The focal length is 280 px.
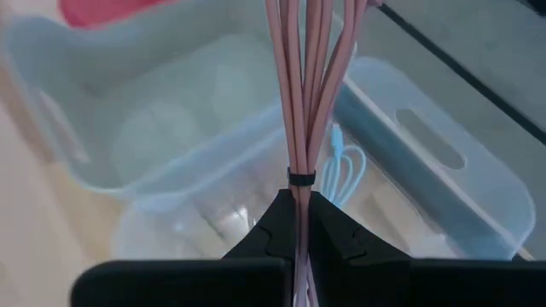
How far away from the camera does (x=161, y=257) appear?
0.641 feet

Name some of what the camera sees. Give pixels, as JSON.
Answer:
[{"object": "bundled pink cable", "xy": [300, 102]}, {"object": "light blue cable", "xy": [349, 169]}]

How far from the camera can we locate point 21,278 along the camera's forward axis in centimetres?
18.1

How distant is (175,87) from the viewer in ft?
0.821

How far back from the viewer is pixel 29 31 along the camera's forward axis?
169mm

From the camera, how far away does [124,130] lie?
228mm

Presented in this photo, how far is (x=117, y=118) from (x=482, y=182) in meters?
0.273

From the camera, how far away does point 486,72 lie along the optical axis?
151.3 cm

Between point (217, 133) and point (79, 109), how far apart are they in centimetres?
10.8

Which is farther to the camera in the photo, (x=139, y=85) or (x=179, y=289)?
(x=139, y=85)

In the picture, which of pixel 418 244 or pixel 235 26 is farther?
pixel 235 26

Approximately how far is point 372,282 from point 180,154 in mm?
201

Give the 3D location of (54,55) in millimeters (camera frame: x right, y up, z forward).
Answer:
(-147, 68, 186)

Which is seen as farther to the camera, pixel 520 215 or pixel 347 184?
pixel 347 184

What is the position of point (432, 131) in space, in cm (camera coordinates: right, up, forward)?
(10.8, 1.7, 18.9)

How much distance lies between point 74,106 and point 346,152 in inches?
8.58

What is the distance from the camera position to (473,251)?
0.204 m

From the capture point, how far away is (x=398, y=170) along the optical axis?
23.5 centimetres
